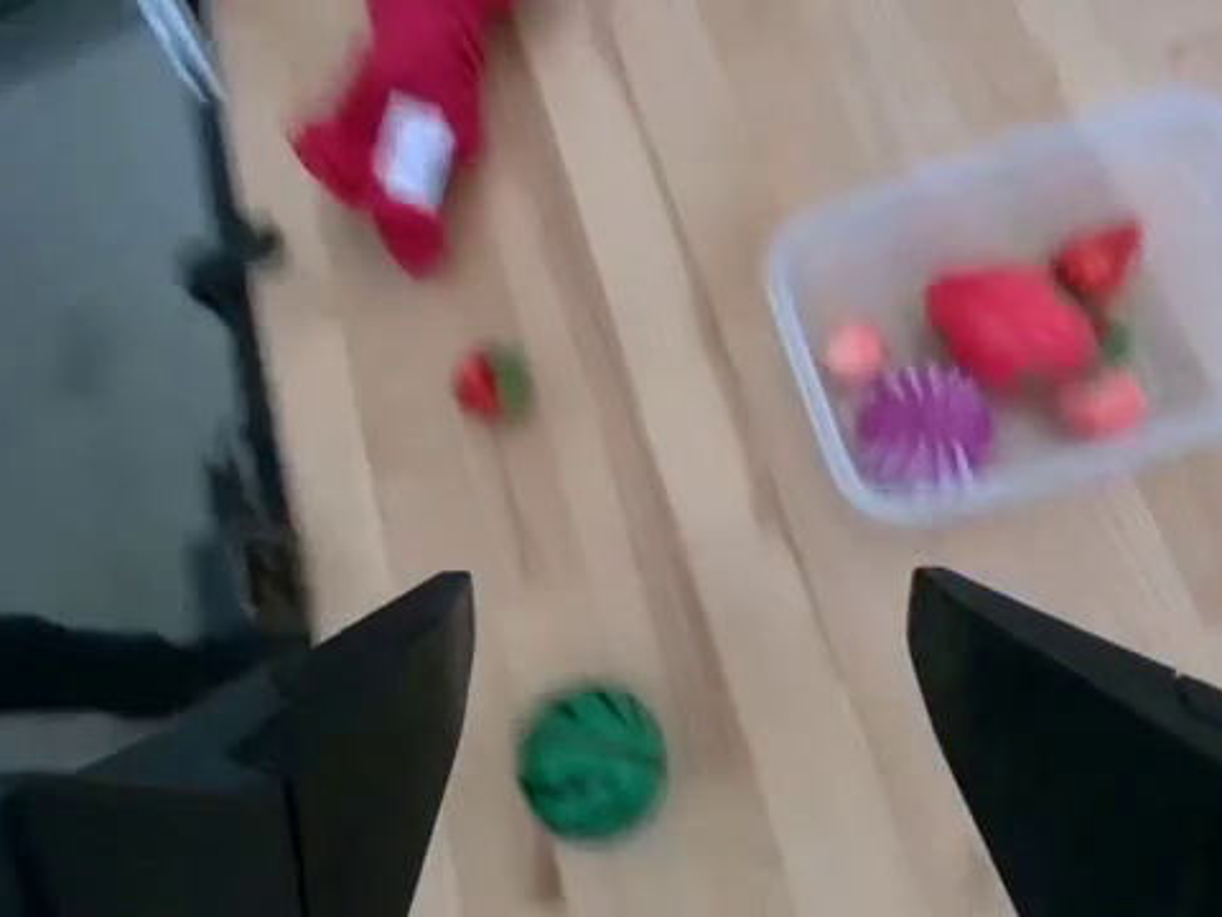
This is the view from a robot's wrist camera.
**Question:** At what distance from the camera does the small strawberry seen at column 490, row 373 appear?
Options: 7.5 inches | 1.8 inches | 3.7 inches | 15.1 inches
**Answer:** 15.1 inches

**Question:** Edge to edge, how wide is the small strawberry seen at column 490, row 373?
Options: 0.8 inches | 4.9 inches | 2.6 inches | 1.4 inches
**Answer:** 1.4 inches

